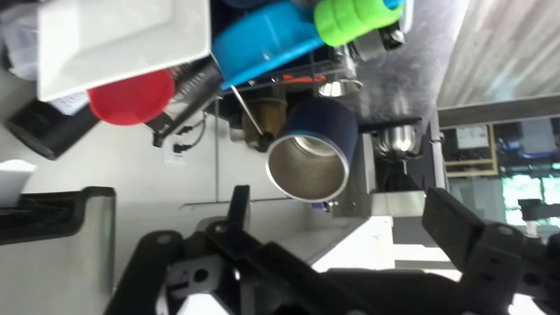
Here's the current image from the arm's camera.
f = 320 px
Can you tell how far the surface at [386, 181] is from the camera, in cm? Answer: 159.5cm.
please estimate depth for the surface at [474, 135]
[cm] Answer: 503.1cm.
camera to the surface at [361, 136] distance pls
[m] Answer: 1.637m.
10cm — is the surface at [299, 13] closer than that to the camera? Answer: No.
